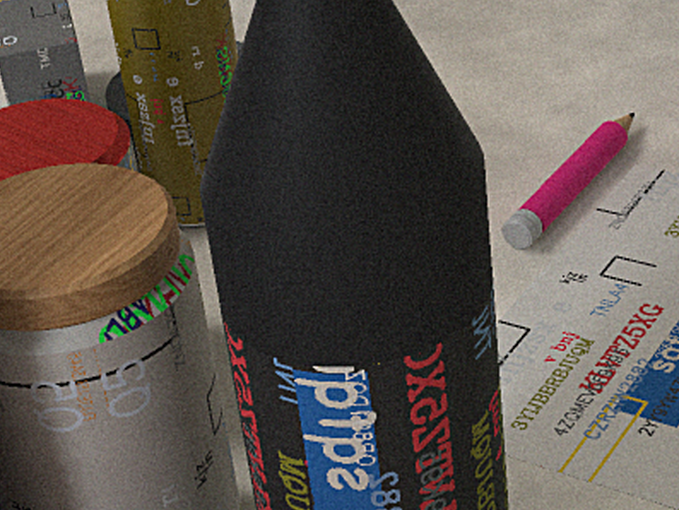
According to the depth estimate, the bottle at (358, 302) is 428 millimetres from the camera.
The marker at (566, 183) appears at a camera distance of 761 millimetres.
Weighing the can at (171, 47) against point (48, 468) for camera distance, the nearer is point (48, 468).
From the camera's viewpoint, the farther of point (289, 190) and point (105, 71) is point (105, 71).
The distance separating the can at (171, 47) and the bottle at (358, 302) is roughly 330 millimetres.
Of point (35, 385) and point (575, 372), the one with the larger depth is point (575, 372).
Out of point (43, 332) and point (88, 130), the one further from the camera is point (88, 130).
